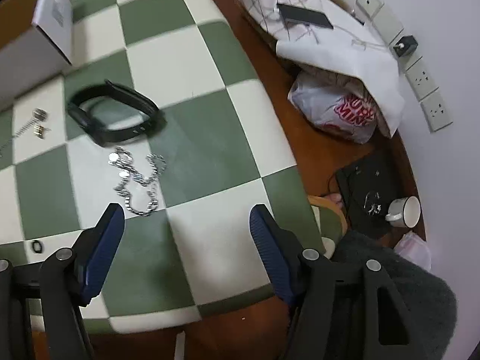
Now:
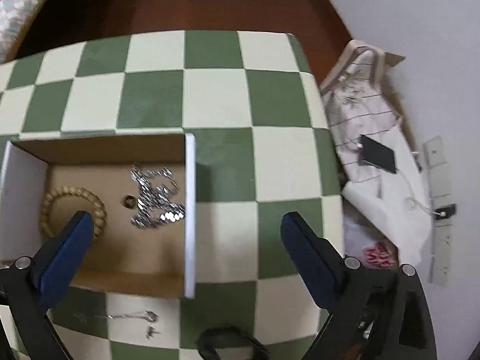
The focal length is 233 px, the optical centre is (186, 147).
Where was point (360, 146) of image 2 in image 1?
[279, 11]
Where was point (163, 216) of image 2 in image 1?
hidden
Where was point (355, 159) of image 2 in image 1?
[282, 25]
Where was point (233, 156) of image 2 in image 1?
out of view
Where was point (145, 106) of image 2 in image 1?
hidden
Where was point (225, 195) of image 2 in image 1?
[94, 10]
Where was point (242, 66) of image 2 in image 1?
out of view
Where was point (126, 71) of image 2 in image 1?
out of view
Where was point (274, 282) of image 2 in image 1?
[143, 43]
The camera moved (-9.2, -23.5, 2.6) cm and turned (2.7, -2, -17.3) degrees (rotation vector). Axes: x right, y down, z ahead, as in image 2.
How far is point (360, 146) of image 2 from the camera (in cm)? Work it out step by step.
Match in image 1: (279, 11)
Lens distortion: too large to triangulate
Depth by eye ~ 46.5 cm
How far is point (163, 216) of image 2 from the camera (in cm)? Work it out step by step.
Match in image 1: hidden, so can't triangulate
Depth by eye ~ 21.9 cm
